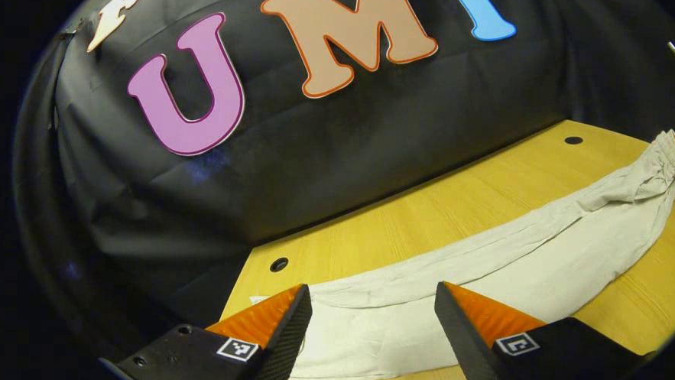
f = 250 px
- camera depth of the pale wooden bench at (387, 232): 0.49m
